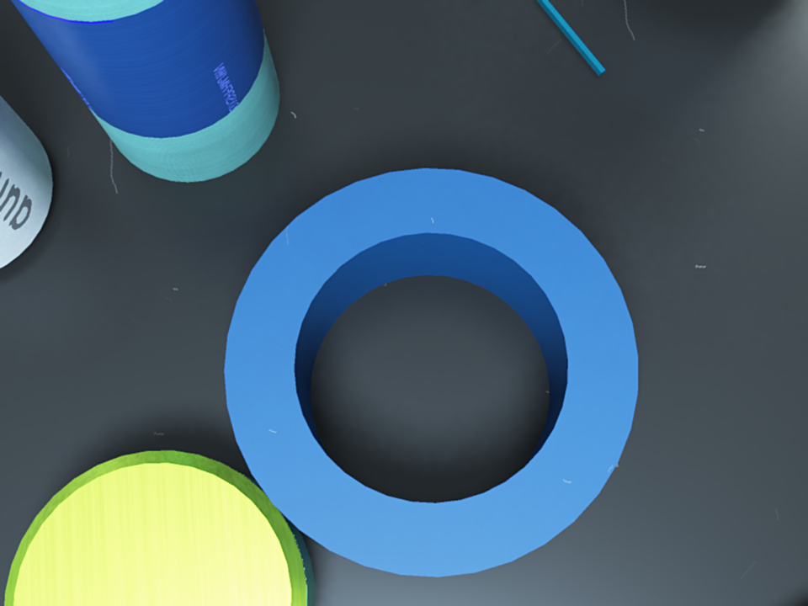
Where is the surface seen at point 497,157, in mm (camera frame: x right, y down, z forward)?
(31, -48, 384)

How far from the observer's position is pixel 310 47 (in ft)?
1.29

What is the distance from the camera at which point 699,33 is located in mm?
393

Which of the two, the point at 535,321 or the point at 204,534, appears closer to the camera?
the point at 204,534

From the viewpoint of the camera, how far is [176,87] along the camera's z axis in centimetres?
31.4

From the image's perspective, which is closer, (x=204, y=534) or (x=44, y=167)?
(x=204, y=534)

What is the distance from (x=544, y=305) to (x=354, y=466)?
0.08m

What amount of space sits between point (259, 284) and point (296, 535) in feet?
0.24

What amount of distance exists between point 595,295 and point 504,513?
6.6cm

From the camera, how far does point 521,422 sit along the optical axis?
14.31 inches

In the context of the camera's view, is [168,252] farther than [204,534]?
Yes

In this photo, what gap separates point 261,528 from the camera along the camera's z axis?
32.3 cm

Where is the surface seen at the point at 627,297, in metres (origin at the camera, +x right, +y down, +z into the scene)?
(0.072, -0.002, 0.372)

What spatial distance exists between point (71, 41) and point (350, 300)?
0.407ft

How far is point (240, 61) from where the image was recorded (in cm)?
32.8

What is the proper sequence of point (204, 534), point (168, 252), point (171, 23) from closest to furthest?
point (171, 23) < point (204, 534) < point (168, 252)

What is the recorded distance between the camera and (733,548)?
0.35 meters

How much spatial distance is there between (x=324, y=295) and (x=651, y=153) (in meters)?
0.12

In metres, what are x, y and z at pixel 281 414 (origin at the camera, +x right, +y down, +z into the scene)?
(-0.034, 0.031, 0.317)

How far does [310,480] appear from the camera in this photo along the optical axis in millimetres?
313

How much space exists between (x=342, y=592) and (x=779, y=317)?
0.16 meters

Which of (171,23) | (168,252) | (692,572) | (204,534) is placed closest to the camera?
(171,23)

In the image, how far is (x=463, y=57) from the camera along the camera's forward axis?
0.39 m
